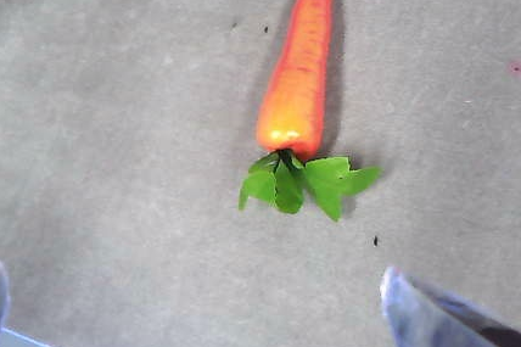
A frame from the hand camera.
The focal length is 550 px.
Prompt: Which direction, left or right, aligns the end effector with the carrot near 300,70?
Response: For the carrot near 300,70, it's right.

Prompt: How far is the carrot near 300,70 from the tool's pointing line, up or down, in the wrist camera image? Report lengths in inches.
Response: Shift 0.4 inches up to line up.

